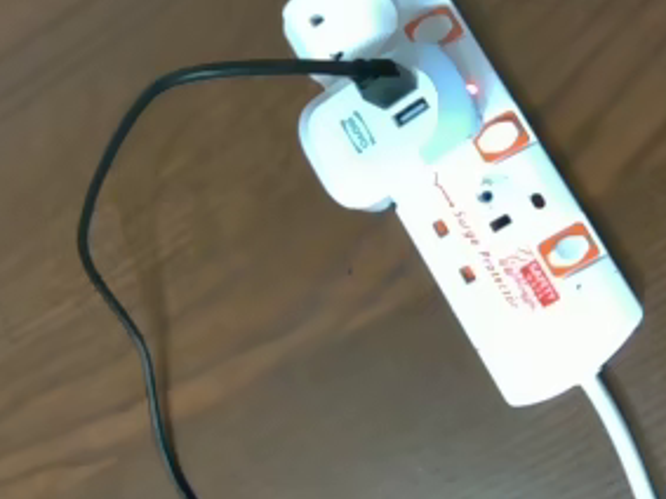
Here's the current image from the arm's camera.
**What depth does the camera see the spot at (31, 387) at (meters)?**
The depth is 0.416 m.

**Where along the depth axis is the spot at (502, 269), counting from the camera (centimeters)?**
31.2 cm or so.

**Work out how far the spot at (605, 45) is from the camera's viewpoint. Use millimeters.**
Looks like 327 mm.

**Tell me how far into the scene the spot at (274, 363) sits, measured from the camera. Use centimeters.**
Estimated at 37.0 cm.

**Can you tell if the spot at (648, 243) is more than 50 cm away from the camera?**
Nope

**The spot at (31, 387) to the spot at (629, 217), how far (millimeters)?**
About 317 mm apart.

